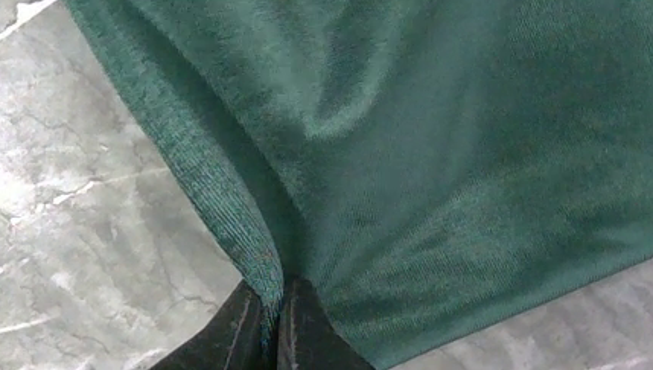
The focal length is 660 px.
How far back from the lens is pixel [276, 335]?

~10.7cm

which is deeper pixel [90, 118] or pixel [598, 312]

Pixel [598, 312]

Give the depth of pixel [12, 253] relative to the camera.

~14.5cm

